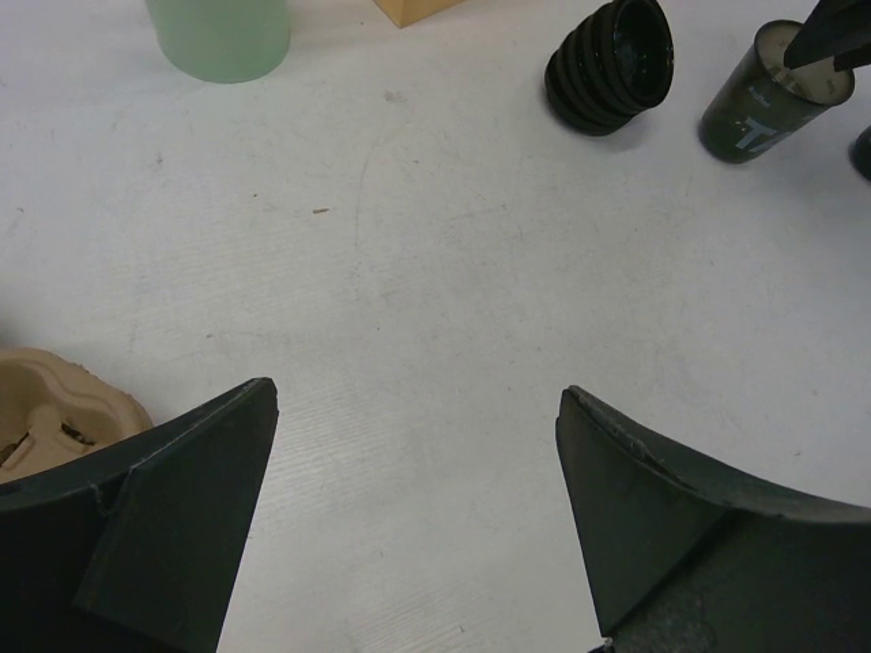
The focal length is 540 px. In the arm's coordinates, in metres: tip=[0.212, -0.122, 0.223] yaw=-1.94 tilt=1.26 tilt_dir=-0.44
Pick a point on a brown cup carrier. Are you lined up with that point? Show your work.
Brown cup carrier: pixel (61, 415)
Going straight down, the gripper lands at: (365, 475)
Offset right in the image: about -0.172 m
Offset up in the image: about 0.023 m
Image right, in the arm's axes = (cos(yaw), sin(yaw)) = (cos(-1.94), sin(-1.94)) = (-0.361, -0.933)
Image up, in the arm's axes = (-sin(yaw), cos(yaw)) = (0.933, -0.361)
Move = offset right * image right + offset up * image up = -0.172 * (-0.361, -0.933) + 0.023 * (0.933, -0.361) = (0.084, 0.152) m
Goal = tip + move = (0.212, -0.122) + (0.084, 0.152) = (0.296, 0.030) m
Distance to move = sqrt(0.084^2 + 0.152^2) = 0.174 m
Lined up (within 0.02 m)? 0.174 >= 0.02, so no
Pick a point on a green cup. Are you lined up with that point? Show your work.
Green cup: pixel (227, 41)
Going straight down, the gripper lands at: (365, 475)
Offset right in the image: about -0.121 m
Offset up in the image: about 0.305 m
Image right, in the arm's axes = (cos(yaw), sin(yaw)) = (cos(-1.94), sin(-1.94)) = (-0.361, -0.933)
Image up, in the arm's axes = (-sin(yaw), cos(yaw)) = (0.933, -0.361)
Move = offset right * image right + offset up * image up = -0.121 * (-0.361, -0.933) + 0.305 * (0.933, -0.361) = (0.328, 0.003) m
Goal = tip + move = (0.212, -0.122) + (0.328, 0.003) = (0.540, -0.119) m
Distance to move = sqrt(0.328^2 + 0.003^2) = 0.328 m
Lined up (within 0.02 m)? 0.328 >= 0.02, so no
